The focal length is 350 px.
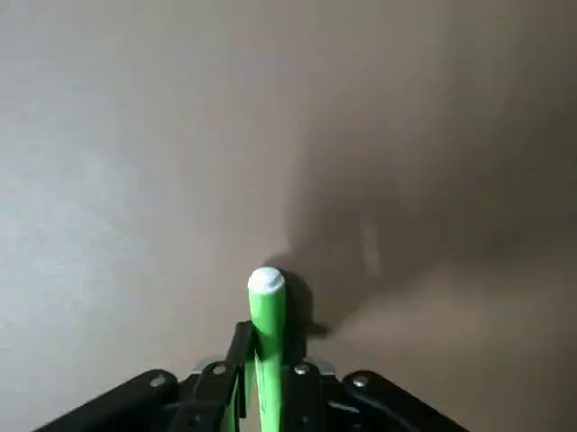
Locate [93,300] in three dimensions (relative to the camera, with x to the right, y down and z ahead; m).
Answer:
(-0.092, 0.039, 0.162)

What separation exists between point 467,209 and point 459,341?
0.068m

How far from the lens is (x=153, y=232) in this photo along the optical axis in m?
0.147

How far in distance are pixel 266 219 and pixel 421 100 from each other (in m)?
0.073

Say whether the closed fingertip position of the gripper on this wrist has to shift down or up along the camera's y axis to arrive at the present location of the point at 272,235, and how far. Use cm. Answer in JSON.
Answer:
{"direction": "up", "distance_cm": 4.7}

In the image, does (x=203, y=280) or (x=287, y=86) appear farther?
(x=203, y=280)

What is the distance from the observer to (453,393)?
0.177 metres

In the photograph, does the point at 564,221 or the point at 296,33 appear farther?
the point at 564,221

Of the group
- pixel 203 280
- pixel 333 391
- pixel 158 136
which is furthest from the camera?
pixel 203 280

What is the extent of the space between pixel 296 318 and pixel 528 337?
0.109 meters

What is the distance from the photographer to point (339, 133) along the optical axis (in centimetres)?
12.9

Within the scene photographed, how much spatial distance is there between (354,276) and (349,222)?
26 mm

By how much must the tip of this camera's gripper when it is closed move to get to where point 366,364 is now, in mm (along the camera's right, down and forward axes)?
(46, 18, 16)

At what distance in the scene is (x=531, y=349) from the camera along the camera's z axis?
16.4 cm

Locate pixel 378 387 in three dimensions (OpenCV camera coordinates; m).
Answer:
(0.025, 0.048, 0.098)

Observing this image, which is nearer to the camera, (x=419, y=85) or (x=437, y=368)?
(x=419, y=85)

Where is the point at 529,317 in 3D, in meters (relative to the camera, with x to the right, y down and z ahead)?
(0.109, 0.045, 0.157)

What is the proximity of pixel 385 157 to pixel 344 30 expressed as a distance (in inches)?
1.84

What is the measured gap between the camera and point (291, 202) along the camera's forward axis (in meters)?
0.140

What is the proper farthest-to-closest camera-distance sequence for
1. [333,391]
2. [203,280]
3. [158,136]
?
[203,280] > [158,136] > [333,391]

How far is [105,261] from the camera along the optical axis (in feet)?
0.503

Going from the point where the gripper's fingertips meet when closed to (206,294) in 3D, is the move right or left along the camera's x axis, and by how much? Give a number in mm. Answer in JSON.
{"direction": "left", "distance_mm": 30}

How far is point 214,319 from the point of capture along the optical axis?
164mm

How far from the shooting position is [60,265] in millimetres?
155

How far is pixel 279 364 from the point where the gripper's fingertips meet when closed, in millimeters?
14

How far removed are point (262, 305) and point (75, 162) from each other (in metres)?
0.095

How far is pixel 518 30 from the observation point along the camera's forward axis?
0.114 m
